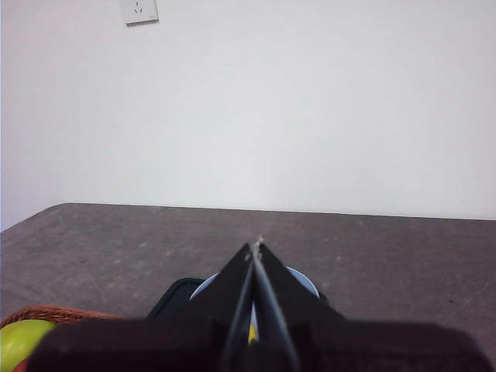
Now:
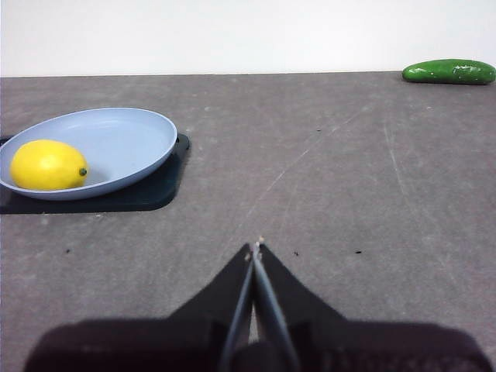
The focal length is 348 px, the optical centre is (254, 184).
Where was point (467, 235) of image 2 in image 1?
out of view
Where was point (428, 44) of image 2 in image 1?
out of view
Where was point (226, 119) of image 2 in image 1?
[358, 274]
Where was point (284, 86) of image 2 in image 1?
[410, 235]
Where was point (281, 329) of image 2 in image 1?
on the gripper
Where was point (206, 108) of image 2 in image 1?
[338, 258]
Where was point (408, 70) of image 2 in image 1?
out of view
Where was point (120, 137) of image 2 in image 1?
hidden
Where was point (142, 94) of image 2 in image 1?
[282, 234]
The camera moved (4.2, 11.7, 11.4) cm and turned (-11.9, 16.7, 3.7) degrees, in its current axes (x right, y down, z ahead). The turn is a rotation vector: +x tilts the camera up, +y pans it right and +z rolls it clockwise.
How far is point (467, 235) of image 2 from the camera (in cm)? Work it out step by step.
Match in image 1: out of view, so can't triangulate
Estimated depth ≈ 31.1 cm
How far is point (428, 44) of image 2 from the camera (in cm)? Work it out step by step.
Match in image 1: out of view, so can't triangulate
Estimated depth ≈ 69.4 cm
